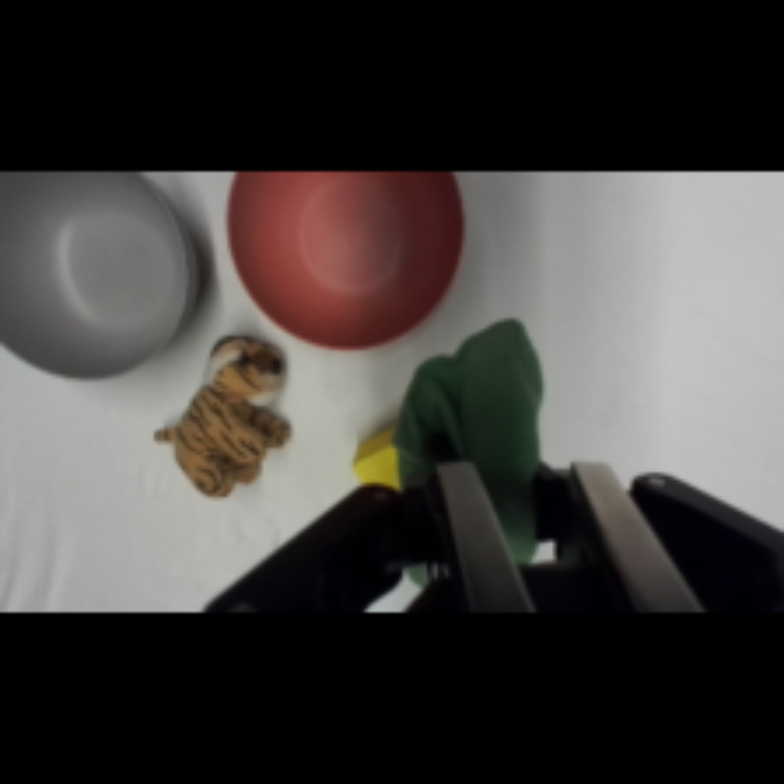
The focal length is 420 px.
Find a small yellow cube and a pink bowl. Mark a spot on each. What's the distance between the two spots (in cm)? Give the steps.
Small yellow cube: at (376, 460), depth ≈ 35.8 cm
Pink bowl: at (341, 260), depth ≈ 36.5 cm
Gap in the image plane ≈ 17.4 cm
Depth gap = 36.5 - 35.8 = 0.7 cm
Distance = sqrt(gap in the image plane^2 + depth gap^2) = sqrt(17.4^2 + 0.7^2) = 17.4 cm
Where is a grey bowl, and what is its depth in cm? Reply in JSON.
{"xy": [99, 274], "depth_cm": 37.0}
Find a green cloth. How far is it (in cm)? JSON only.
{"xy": [481, 407], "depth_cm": 13.1}
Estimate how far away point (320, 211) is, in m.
0.356
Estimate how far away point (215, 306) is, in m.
0.379
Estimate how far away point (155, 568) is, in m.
0.443
